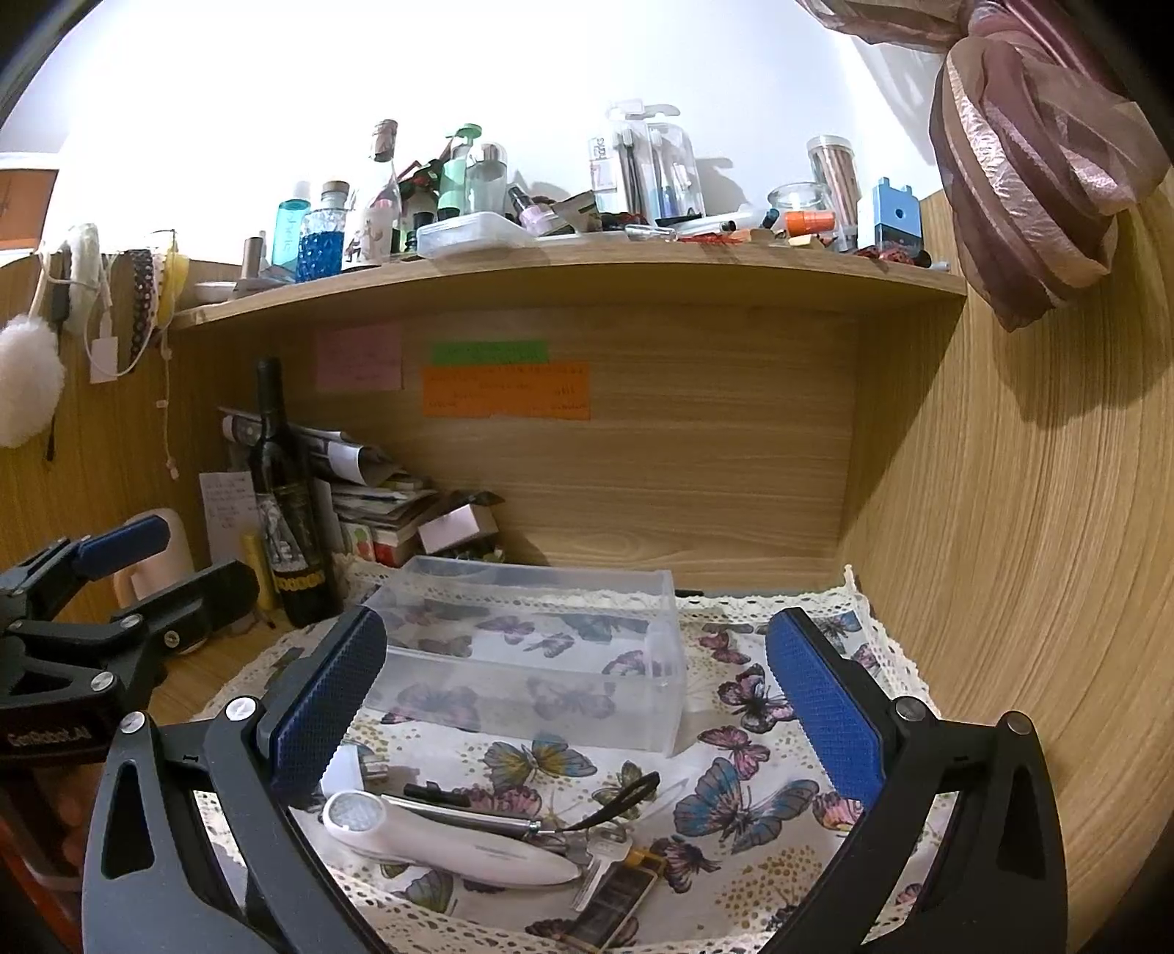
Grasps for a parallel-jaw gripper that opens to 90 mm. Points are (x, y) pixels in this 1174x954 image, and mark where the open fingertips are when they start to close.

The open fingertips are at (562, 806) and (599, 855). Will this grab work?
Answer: Yes

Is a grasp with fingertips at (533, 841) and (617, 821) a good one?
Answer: No

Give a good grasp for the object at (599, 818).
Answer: [[566, 806], [613, 842]]

